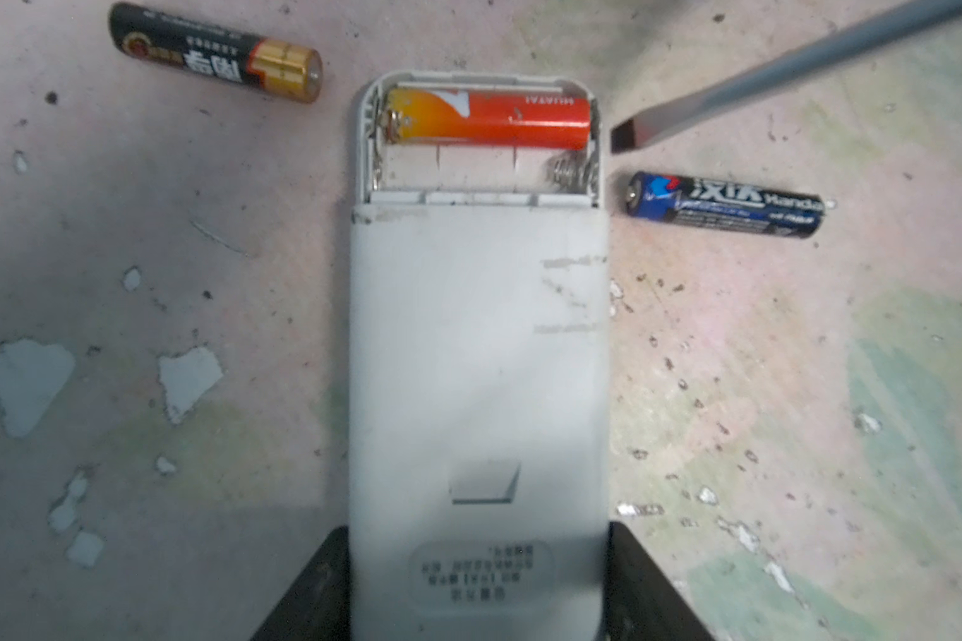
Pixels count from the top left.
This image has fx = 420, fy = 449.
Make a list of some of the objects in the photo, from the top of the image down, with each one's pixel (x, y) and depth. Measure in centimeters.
1. black and gold battery: [272, 65], 9.2 cm
2. orange battery: [551, 120], 9.5 cm
3. blue battery: [698, 202], 9.5 cm

